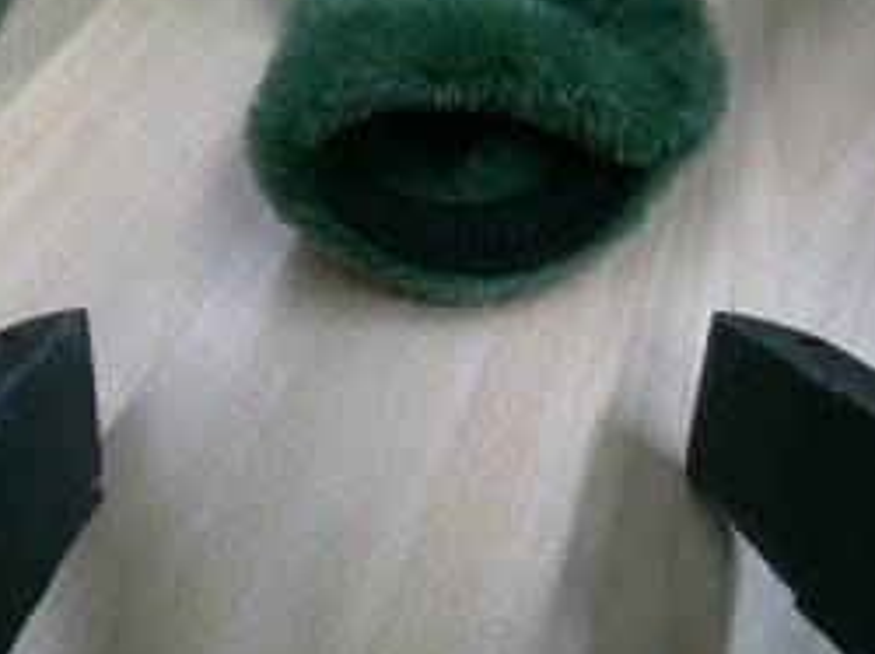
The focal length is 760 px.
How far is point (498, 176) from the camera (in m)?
0.11
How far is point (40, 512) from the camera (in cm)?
7.4
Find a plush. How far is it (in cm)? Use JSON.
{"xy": [491, 103], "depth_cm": 9.7}
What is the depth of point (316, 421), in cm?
10.6
